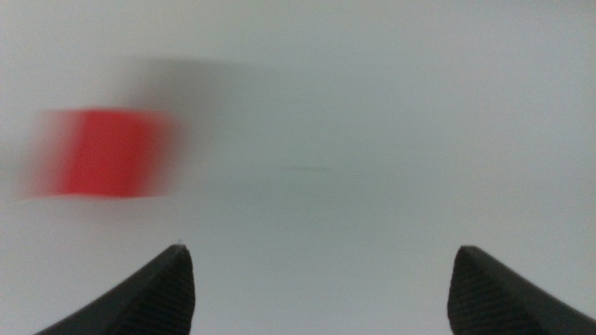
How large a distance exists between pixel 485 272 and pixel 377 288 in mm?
202

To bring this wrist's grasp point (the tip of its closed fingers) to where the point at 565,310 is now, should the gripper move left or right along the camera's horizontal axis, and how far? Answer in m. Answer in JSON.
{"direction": "right", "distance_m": 0.046}

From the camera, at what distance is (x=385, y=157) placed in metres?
0.295

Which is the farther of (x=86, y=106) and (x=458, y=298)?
(x=86, y=106)

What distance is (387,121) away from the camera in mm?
296

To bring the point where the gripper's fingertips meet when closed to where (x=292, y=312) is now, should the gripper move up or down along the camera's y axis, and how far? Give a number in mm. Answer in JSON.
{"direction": "down", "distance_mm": 65}

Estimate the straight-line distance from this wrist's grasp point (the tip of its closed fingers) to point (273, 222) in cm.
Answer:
17.2

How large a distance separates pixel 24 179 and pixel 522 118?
34.8 centimetres

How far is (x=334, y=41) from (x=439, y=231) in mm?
152

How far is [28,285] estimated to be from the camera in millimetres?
282

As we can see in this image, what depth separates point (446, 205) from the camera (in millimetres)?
296

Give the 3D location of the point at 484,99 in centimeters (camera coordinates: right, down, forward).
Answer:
(13.7, -5.0, 30.0)

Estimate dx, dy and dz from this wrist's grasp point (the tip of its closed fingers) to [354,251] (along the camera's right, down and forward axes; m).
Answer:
(0.036, 0.025, 0.173)

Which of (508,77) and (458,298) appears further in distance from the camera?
(508,77)

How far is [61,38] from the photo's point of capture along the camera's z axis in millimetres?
291

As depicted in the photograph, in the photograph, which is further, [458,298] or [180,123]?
[180,123]

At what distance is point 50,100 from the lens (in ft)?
0.947

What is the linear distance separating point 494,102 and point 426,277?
13.3 centimetres

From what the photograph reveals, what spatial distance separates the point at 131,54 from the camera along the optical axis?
0.292 meters

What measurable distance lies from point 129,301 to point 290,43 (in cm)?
24.2

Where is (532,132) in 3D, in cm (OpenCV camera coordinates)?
(17.1, -2.6, 30.1)

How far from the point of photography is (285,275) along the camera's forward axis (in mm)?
289

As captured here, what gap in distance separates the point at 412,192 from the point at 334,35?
0.403ft

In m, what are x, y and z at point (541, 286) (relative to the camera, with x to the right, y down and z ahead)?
(0.175, 0.082, 0.296)

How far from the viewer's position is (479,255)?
0.360 feet
